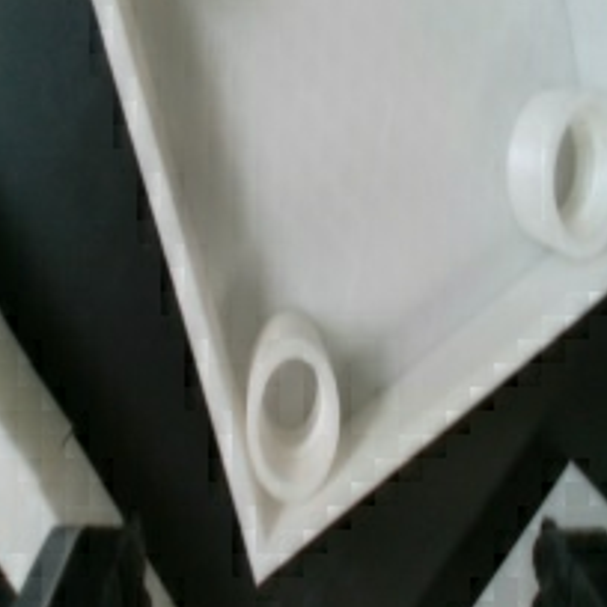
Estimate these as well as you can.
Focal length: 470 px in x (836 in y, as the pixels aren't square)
Need to know if the spot at pixel 19,266 is further from the camera than the spot at pixel 382,584. Return a boolean.
Answer:
false
distance camera the spot at pixel 537,13
Roughly is fine.
Answer:
19 cm
Say whether the spot at pixel 370,287 is located less than 30 cm from the camera that shot this. Return a boolean.
Answer:
true
what is distance of the spot at pixel 287,310 to the camera
Roughly is fine.
Answer:
19 cm
Let me check the distance from the spot at pixel 537,13 to the spot at pixel 46,340. Roughly is fine.
Answer:
21 cm
depth from camera for the spot at pixel 46,340
Roughly is fine.
Answer:
18 cm
How far does the spot at pixel 105,117 lie from the point of view of this shot? Roughly is fine.
Answer:
18 cm
